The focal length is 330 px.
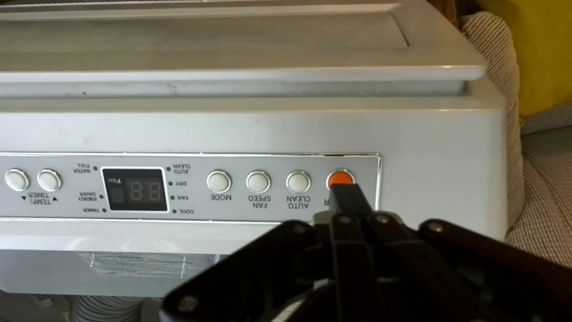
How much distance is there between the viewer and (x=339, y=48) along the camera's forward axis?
220mm

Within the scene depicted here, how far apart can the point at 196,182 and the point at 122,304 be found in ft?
1.798

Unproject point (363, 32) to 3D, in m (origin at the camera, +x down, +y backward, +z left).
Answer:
(-0.096, -0.243, -0.056)

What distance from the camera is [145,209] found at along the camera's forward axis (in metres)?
0.222

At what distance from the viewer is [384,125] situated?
196 mm

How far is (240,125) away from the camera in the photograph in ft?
0.657

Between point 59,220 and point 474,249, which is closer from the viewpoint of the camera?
point 474,249

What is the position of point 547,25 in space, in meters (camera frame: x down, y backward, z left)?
(-0.176, -0.420, -0.331)

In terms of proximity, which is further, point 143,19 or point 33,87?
point 143,19

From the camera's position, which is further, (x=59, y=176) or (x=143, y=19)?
(x=143, y=19)

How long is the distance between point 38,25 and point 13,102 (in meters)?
0.124

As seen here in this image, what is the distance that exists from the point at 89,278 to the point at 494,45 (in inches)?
19.42

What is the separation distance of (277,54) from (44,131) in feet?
0.516

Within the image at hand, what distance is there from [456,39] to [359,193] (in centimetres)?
14.5

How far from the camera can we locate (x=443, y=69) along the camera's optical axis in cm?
19.3

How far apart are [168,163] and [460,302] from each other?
7.14 inches

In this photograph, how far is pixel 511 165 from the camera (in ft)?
1.525

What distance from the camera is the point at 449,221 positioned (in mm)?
214

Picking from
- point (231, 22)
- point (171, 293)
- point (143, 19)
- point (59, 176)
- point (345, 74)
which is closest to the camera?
point (171, 293)

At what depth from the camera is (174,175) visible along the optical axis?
0.213 m

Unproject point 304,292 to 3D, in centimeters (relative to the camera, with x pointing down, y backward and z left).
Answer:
(4.8, -12.1, -0.6)

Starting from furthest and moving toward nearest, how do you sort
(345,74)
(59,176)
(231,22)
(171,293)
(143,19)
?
1. (143,19)
2. (231,22)
3. (59,176)
4. (345,74)
5. (171,293)

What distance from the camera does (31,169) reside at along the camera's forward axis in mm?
218
